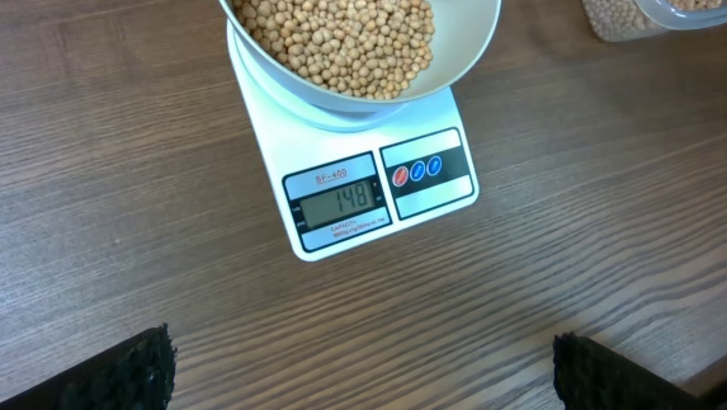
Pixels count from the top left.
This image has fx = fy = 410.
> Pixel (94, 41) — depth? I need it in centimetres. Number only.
28.0
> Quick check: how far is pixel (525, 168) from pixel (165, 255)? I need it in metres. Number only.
0.291
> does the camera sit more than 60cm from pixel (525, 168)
no
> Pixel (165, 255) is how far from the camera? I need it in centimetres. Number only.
27.5
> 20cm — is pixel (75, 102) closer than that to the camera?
no
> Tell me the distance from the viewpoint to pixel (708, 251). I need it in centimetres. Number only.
39.8
